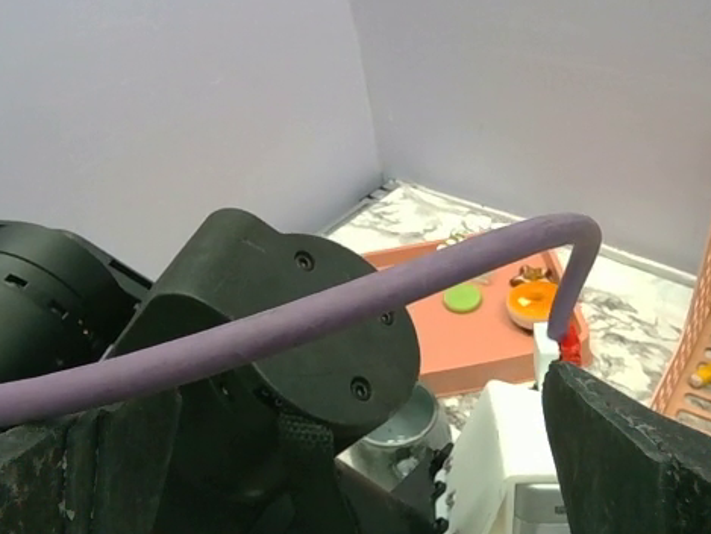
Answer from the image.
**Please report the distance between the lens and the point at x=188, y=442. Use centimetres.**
17.5 centimetres.

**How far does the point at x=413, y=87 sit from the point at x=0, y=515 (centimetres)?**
92.4 centimetres.

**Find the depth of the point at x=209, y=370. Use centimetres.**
10.8 centimetres.

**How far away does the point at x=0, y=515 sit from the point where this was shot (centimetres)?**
8.2 centimetres.

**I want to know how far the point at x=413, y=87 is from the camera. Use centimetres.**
95.1 centimetres.

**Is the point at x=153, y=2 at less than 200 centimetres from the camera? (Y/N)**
Y.

